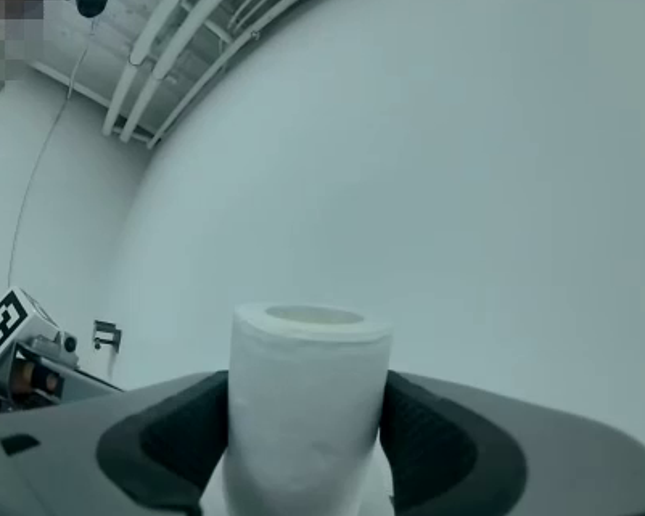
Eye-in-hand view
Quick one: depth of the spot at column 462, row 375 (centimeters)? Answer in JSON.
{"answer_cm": 18.1}
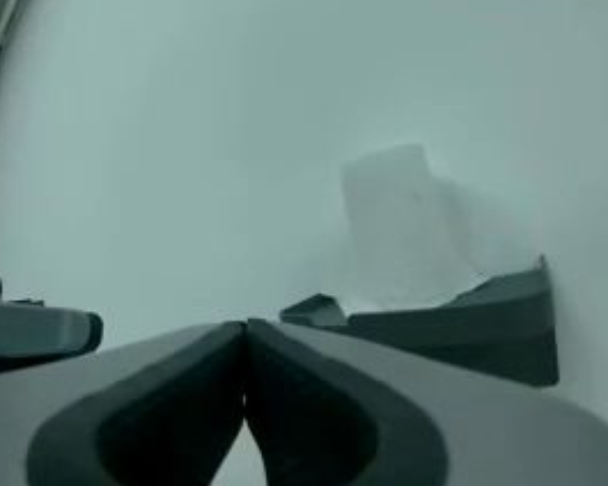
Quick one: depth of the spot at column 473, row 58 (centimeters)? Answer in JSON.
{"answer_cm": 23.6}
